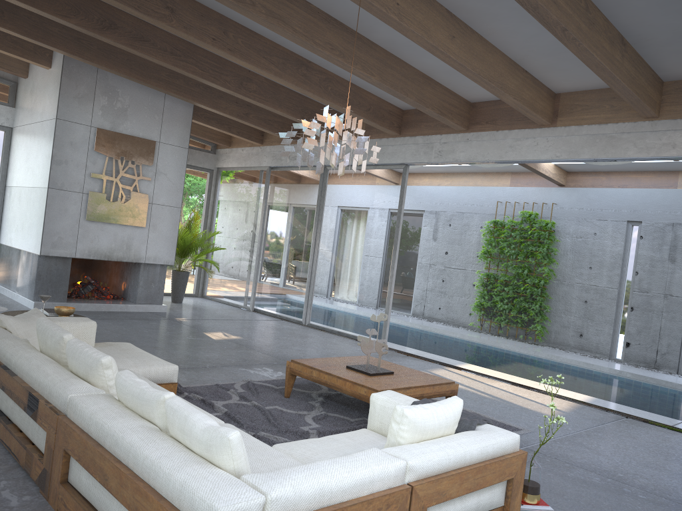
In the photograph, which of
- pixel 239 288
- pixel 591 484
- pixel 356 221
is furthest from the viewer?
pixel 239 288

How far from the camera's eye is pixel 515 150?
7315 mm

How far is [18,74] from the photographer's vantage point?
30.3ft

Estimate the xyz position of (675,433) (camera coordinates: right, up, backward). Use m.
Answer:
(3.25, -1.73, -5.74)

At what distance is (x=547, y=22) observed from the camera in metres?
4.57

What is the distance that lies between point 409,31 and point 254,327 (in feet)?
17.6

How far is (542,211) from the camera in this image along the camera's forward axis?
11.4 metres

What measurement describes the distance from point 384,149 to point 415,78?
6.48 feet

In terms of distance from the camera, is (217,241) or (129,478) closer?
(129,478)

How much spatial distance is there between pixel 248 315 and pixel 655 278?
7.00 metres

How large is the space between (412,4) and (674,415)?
5459 millimetres

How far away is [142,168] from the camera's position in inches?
358

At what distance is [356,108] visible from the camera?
8.01 metres

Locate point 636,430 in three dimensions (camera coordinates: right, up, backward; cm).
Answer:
(283, -168, -565)

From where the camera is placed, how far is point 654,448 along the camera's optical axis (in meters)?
5.12

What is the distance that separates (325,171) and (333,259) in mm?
1541

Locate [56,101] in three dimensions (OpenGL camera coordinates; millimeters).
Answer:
(-3966, 2148, -8228)

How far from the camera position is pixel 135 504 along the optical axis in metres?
2.20

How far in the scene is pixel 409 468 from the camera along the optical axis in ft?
8.34

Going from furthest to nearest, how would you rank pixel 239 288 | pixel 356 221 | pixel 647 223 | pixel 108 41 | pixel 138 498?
pixel 239 288 > pixel 647 223 > pixel 356 221 > pixel 108 41 > pixel 138 498

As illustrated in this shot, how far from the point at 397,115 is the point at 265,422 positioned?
5478mm

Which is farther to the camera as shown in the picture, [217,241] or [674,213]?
[217,241]

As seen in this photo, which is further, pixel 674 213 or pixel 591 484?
pixel 674 213
